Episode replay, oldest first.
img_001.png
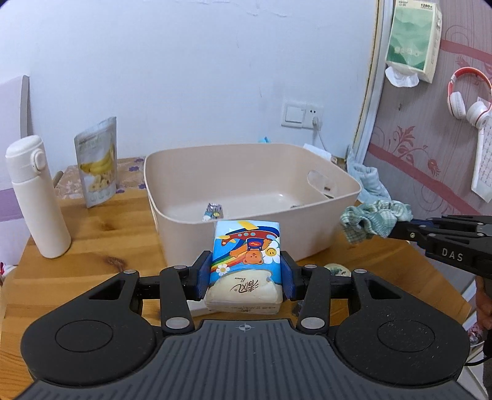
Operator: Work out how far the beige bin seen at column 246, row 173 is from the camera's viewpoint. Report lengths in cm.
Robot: 43.7 centimetres
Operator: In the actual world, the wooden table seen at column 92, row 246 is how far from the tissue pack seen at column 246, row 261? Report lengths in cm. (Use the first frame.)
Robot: 29.4 centimetres
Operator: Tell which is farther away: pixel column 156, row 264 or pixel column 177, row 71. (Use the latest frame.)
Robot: Pixel column 177, row 71
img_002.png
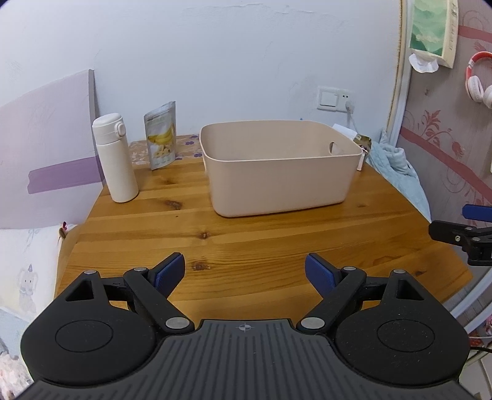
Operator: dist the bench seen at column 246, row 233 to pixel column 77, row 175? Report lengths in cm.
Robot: 64.5 centimetres
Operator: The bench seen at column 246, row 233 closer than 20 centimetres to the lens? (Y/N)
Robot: N
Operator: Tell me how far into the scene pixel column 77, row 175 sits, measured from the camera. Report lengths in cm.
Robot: 63.0 centimetres
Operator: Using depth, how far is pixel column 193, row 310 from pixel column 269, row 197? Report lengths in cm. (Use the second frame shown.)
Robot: 21.1 centimetres
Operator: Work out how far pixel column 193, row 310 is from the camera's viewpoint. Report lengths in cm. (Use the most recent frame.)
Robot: 26.1 centimetres
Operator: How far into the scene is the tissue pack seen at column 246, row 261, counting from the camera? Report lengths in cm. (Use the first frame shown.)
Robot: 13.4 centimetres
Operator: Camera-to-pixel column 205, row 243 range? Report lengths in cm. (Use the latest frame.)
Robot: 35.7 centimetres
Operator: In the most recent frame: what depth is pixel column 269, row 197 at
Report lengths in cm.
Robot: 37.3 centimetres
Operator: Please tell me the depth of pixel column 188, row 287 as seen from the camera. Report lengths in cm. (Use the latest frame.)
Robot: 28.9 centimetres
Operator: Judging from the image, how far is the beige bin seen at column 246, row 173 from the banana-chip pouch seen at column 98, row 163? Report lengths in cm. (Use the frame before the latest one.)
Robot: 28.9 centimetres
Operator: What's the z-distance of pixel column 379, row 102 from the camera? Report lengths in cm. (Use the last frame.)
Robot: 80.4 centimetres
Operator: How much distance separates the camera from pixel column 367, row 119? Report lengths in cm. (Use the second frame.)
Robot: 84.6 centimetres
